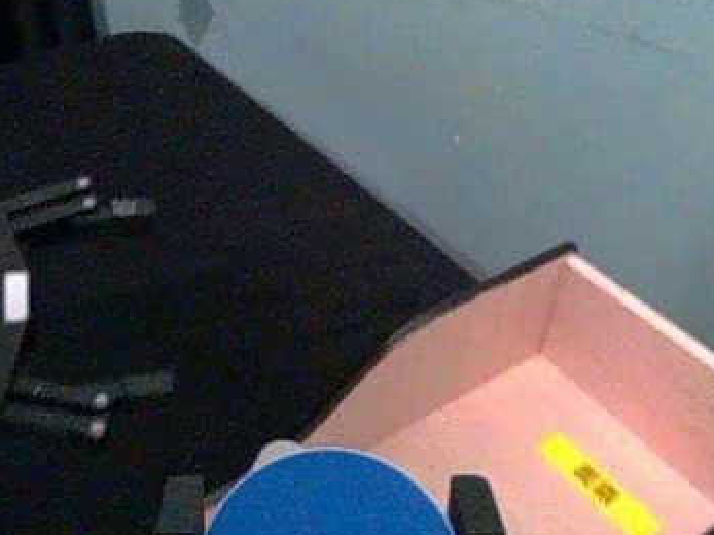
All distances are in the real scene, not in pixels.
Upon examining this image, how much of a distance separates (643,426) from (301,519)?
0.204m

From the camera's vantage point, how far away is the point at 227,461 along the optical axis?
40.3cm

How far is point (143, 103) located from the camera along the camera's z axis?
0.667 metres

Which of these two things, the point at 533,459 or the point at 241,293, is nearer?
the point at 533,459

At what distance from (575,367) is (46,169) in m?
0.424

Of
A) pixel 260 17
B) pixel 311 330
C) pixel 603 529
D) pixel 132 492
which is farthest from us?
pixel 260 17

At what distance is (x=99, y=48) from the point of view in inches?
29.26

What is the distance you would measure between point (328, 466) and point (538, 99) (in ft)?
1.041

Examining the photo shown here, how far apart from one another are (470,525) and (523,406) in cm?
18.5

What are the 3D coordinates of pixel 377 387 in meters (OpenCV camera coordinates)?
(0.007, 0.043, 0.293)

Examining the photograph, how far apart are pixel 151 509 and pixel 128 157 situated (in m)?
0.313

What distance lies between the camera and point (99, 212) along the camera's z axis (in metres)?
0.325

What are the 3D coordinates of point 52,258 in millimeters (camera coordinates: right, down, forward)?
(-199, -6, 514)

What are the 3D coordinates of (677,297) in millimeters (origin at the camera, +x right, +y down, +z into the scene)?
(155, 14, 407)

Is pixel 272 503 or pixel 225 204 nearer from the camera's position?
pixel 272 503

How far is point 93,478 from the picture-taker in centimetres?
38.9

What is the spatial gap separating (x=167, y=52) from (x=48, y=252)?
294mm

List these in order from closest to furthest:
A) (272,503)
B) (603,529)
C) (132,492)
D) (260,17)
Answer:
(272,503) → (603,529) → (132,492) → (260,17)

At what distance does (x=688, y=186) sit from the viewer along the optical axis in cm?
37.6

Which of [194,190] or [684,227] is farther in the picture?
[194,190]

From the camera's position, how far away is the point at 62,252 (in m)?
0.518

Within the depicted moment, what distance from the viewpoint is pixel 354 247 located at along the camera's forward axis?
1.758 ft

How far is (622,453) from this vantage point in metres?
0.315
